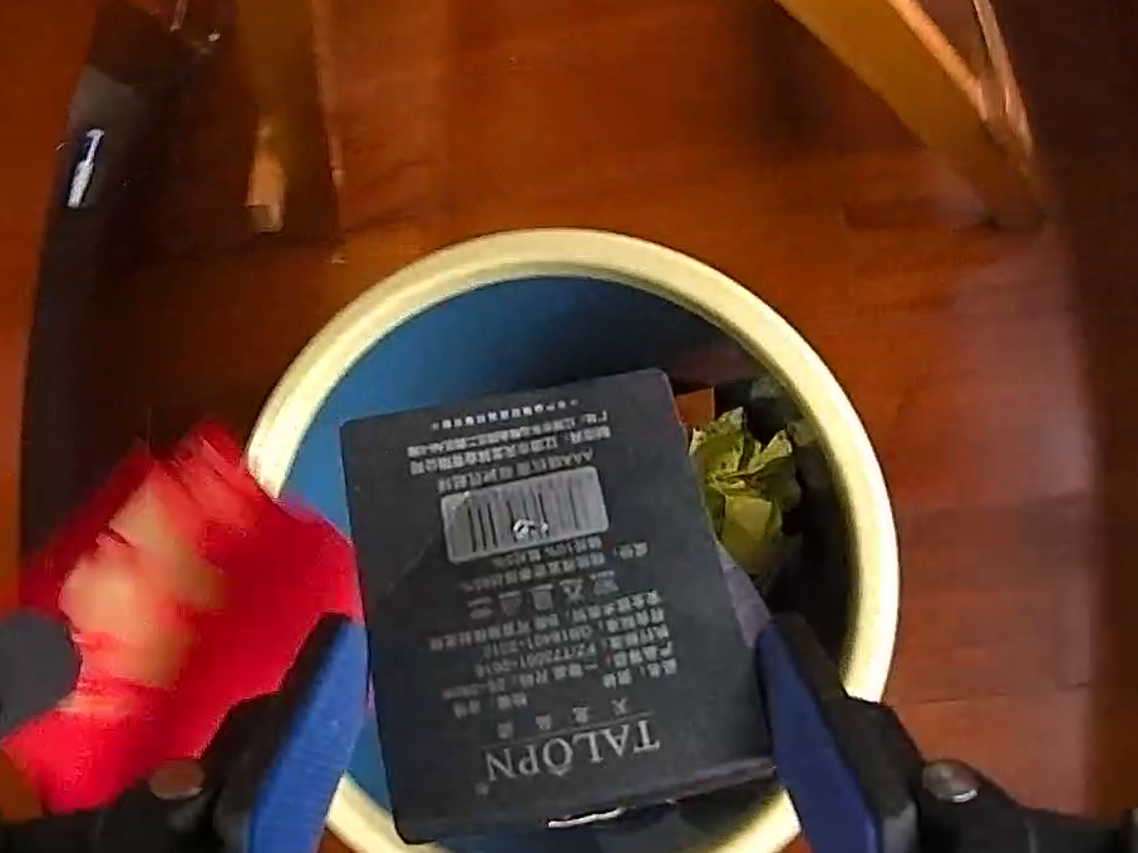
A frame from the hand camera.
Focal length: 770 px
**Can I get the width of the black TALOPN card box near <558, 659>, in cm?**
5.7 centimetres

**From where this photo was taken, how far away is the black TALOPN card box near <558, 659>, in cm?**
11.3 centimetres

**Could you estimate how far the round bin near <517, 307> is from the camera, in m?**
0.289 metres

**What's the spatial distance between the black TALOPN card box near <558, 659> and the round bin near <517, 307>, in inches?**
7.7 inches

